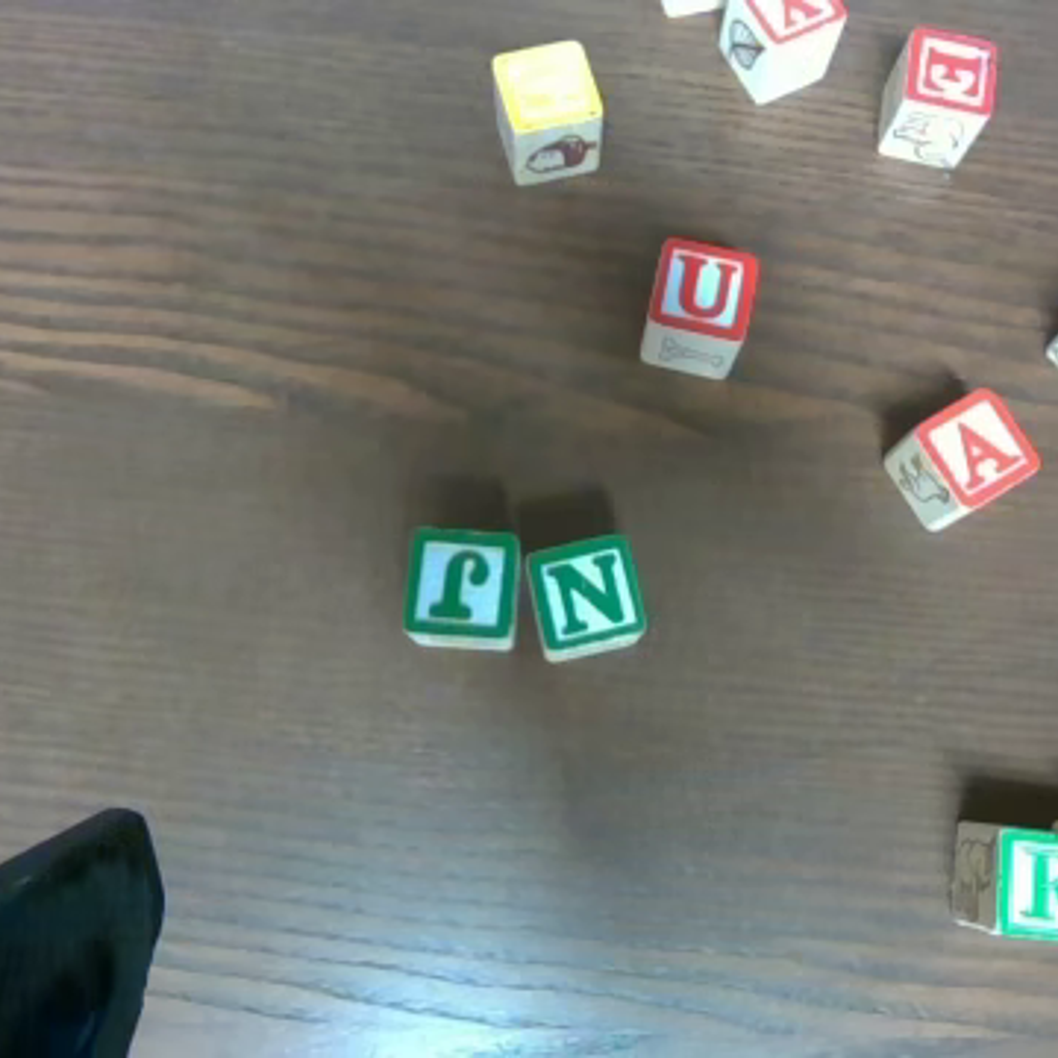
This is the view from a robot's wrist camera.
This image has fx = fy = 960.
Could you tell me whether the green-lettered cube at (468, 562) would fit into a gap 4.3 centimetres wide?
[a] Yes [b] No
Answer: [a] Yes
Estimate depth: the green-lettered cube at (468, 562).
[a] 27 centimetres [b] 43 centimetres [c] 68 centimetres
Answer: [a] 27 centimetres
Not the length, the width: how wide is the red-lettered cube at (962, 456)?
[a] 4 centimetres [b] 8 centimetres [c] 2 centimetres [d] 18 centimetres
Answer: [a] 4 centimetres
